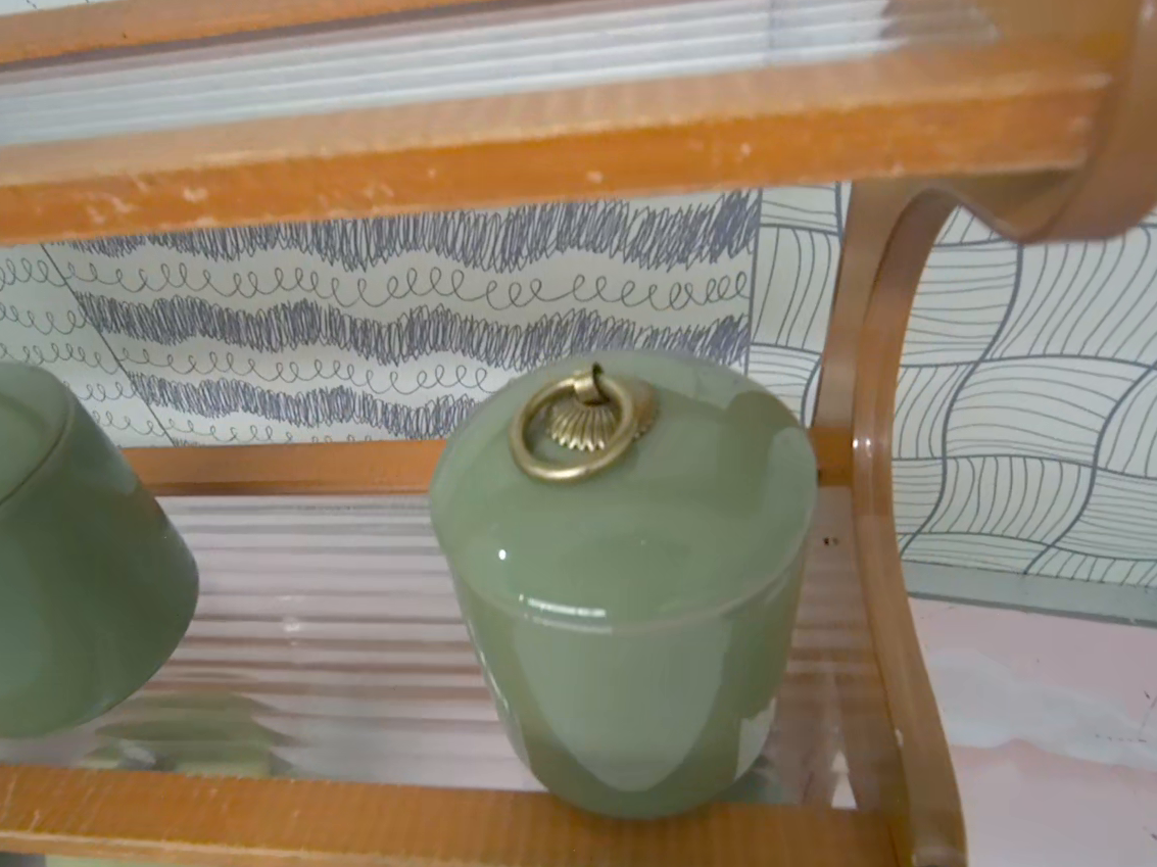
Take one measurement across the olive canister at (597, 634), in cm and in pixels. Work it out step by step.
Actual span ≈ 9.4 cm
Edge pixels: (569, 801), (647, 352)
Span in pixels = sqrt((647 - 569)^2 + (801 - 352)^2) = 456 px
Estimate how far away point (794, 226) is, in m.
0.29
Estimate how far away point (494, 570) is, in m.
0.12
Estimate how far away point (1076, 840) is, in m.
0.29
